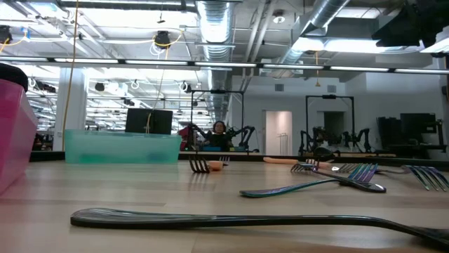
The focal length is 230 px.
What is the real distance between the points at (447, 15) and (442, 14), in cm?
0.7
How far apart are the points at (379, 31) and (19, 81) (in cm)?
58.4
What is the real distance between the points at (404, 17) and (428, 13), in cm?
6.7
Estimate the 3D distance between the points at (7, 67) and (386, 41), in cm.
64.1
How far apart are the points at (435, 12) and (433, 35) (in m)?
0.140
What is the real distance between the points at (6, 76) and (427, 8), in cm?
56.5
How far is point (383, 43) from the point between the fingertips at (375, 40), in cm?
2.6
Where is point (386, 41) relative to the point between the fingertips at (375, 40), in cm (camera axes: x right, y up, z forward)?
2.8, 0.1, 0.7
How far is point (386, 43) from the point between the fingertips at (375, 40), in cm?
2.9
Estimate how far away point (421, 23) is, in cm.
39.6
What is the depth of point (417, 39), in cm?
47.4
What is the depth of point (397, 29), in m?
0.439
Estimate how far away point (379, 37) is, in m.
0.466
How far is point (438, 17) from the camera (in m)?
0.413
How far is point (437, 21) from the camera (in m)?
0.413
